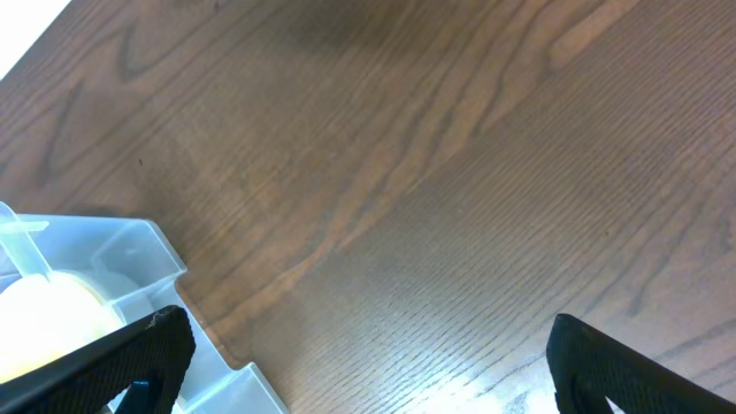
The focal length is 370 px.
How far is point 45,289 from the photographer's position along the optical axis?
21.8cm

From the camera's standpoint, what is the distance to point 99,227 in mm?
321

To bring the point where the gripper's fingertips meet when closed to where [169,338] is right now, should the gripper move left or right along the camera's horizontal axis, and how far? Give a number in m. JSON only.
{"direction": "left", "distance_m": 0.045}

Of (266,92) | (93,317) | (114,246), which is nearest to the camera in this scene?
(93,317)

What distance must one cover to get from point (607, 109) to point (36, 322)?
0.46 metres

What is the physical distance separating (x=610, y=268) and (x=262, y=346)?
29.2 centimetres

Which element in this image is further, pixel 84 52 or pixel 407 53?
pixel 84 52

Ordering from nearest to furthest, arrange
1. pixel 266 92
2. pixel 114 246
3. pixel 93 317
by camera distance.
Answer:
pixel 93 317 < pixel 266 92 < pixel 114 246

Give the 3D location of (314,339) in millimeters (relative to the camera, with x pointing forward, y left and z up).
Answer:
(324, 44, -117)

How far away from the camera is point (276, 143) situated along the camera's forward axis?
32.3 cm

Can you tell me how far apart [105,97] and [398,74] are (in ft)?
0.92

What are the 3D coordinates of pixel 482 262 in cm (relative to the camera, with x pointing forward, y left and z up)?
(29.6, -9.4, -4.6)

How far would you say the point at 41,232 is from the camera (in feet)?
0.80

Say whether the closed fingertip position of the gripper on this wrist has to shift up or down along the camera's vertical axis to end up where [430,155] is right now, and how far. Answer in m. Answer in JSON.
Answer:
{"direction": "up", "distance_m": 0.075}

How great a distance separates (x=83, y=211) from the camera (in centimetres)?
36.1

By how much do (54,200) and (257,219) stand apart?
217mm

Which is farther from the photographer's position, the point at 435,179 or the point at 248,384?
the point at 248,384

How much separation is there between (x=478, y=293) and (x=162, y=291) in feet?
0.91

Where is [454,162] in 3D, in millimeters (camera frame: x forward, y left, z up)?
(297, -72, 34)

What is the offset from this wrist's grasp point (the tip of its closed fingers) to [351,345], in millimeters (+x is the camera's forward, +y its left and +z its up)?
(223, 11, -85)

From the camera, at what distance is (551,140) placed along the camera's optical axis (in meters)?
0.28

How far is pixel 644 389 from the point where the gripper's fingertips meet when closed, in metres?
0.06

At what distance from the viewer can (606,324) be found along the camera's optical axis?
0.924 ft

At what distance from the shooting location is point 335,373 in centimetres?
32.2

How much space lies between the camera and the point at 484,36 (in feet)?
0.95

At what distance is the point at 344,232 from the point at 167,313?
0.757ft

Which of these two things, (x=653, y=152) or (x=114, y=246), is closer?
(x=653, y=152)
